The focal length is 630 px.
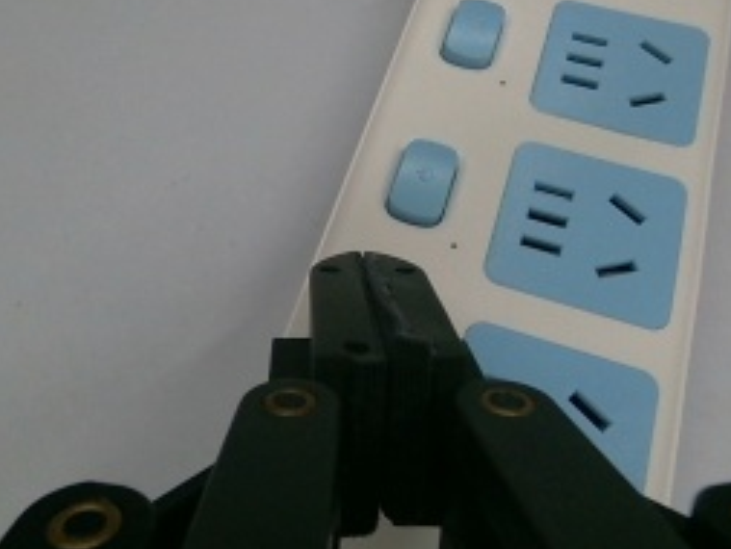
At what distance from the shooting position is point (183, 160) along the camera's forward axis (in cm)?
16.3

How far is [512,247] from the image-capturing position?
0.401 ft

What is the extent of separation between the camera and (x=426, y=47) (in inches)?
5.61

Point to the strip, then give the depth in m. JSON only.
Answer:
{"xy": [400, 114], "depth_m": 0.135}

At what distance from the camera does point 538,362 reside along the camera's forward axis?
0.113 meters

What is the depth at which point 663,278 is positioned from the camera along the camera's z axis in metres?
0.120

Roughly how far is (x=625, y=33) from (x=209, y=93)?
0.104 meters

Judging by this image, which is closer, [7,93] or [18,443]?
[18,443]

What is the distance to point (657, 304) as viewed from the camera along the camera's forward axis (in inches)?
4.65

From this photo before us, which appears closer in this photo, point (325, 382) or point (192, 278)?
point (325, 382)

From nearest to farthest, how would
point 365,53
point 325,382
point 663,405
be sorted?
1. point 325,382
2. point 663,405
3. point 365,53

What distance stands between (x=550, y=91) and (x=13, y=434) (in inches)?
5.48

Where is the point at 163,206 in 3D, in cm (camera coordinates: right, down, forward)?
(-5.2, -1.7, 15.7)

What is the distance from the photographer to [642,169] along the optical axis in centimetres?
13.1

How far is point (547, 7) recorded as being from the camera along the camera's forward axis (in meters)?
0.148

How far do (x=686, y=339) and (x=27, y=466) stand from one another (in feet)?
0.443

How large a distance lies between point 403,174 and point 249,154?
0.181 feet

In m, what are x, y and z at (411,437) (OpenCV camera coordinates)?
(0.006, 0.021, 0.079)
